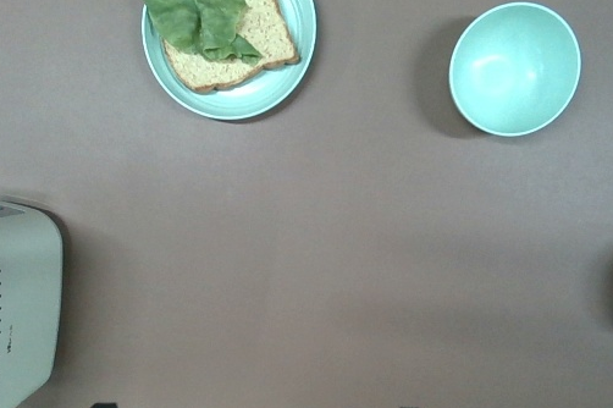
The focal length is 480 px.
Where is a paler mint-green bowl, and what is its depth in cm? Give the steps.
Pixel: (514, 69)
Opposite edges: (515, 3), (515, 136)
Size in the image = 136 - 3 = 133 px
Real size ~ 13.6 cm
Depth = focal length * real size / size in the image = 480 * 13.6 / 133 = 49.1 cm
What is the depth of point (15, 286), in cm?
50.7
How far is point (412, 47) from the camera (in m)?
0.548
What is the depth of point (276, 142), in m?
0.577
